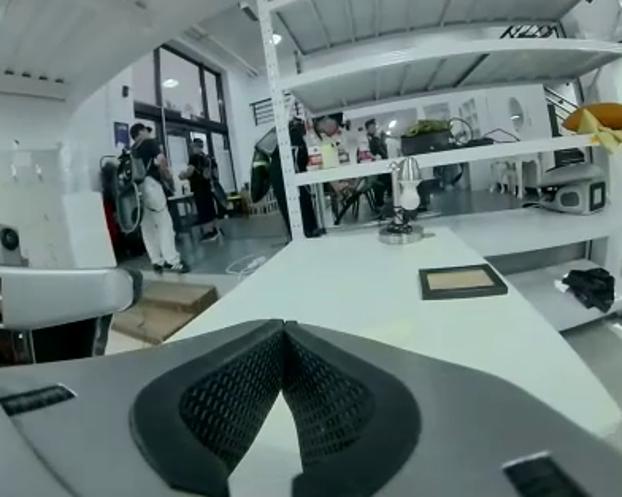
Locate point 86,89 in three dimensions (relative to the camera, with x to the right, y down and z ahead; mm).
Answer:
(-2616, -1716, 1672)

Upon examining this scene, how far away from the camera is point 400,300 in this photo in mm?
412

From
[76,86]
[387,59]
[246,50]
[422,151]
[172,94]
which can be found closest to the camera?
[387,59]

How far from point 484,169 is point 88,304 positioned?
15.620ft

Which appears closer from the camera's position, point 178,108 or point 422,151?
point 422,151

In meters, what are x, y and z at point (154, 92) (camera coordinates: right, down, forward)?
(-2.941, -2.816, 3.298)

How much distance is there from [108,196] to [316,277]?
335.2 cm

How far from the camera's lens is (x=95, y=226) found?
7.027 ft

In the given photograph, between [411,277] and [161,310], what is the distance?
1.915m

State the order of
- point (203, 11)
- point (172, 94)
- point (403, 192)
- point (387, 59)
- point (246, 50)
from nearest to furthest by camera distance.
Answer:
point (403, 192)
point (387, 59)
point (203, 11)
point (172, 94)
point (246, 50)

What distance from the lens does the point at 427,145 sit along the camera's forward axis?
0.986 m

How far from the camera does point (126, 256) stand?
2758mm

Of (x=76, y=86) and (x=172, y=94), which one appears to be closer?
(x=76, y=86)

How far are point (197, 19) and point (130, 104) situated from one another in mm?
2428

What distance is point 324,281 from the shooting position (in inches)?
21.28

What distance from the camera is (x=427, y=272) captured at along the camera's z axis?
1.525 ft

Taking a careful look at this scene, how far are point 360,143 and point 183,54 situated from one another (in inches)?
214.08

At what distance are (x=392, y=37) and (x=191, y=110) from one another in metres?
4.845

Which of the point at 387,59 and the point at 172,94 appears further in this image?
the point at 172,94

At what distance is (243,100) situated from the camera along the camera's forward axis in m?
5.021

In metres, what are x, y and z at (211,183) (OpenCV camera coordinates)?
(-1.397, -0.885, 3.087)

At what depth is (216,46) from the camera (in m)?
3.957

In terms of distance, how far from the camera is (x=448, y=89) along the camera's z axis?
106.9cm
